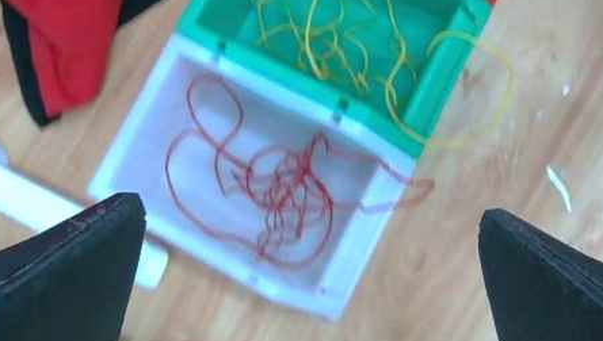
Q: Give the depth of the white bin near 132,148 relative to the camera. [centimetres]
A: 38cm
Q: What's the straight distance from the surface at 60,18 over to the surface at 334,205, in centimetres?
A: 25cm
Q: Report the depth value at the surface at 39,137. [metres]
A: 0.47m
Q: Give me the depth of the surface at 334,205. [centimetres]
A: 43cm
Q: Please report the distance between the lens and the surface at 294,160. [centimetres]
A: 44cm
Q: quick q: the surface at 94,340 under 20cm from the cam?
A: yes
